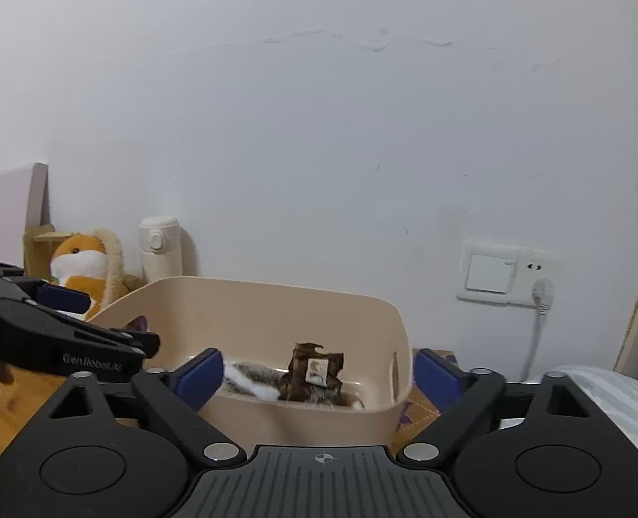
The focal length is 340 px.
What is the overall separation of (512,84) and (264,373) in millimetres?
500

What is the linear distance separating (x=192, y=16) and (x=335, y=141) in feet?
1.066

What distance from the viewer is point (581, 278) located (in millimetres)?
431

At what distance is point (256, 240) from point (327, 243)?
0.105 metres

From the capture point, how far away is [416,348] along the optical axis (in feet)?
1.640

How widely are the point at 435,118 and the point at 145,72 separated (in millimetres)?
464

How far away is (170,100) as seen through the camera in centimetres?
45.7

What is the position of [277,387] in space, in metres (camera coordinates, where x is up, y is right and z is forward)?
(-0.125, -0.041, 0.314)

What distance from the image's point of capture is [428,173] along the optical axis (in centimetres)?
43.7

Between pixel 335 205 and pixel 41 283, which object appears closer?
pixel 41 283

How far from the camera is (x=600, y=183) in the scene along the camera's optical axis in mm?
389

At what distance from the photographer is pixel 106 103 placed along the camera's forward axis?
0.470 m

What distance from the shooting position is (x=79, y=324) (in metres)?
0.149

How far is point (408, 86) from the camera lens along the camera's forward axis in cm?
40.8

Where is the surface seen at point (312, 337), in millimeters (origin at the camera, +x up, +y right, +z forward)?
(-95, -8, 400)

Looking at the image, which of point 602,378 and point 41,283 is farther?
point 602,378

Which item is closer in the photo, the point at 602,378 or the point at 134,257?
the point at 602,378
